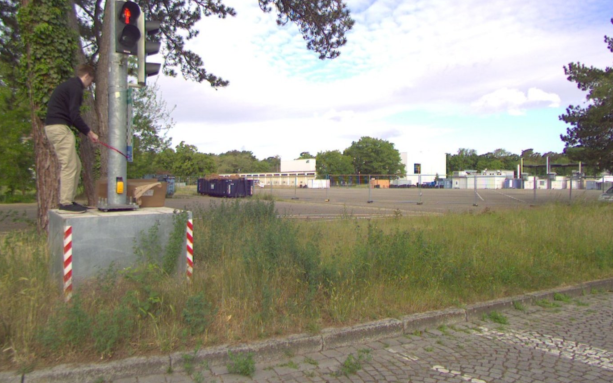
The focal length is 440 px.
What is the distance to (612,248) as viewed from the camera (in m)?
8.89

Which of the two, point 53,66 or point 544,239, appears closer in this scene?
point 53,66

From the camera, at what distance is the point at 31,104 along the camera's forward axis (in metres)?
7.09

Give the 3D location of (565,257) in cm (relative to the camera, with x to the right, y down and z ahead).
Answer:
(445, 109, 809)

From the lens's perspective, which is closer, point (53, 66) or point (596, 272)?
point (53, 66)

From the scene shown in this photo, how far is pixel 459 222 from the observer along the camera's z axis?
11.8 meters

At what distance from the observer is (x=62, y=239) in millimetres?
4248

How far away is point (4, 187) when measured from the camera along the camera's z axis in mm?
26865

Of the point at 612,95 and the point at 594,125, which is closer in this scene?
the point at 612,95

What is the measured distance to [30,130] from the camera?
716 cm

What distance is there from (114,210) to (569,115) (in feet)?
120

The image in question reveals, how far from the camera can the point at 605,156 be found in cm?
3401

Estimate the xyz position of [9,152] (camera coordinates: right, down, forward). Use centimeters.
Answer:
(-1699, -213, 2368)

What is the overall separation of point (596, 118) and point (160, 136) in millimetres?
31113

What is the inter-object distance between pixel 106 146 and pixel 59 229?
1.23 metres

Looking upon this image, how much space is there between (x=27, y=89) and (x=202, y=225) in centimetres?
376

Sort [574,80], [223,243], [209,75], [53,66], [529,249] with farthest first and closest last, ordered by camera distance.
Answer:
[574,80], [209,75], [529,249], [53,66], [223,243]

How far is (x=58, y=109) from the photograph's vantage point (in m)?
4.71

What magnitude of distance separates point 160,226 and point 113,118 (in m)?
1.39

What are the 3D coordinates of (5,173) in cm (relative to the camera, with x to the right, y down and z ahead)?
(-1850, -102, 2545)

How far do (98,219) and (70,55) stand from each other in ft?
15.0

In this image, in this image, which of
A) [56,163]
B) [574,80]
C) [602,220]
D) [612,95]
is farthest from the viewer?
[574,80]

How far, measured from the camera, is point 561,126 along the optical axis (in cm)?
3626
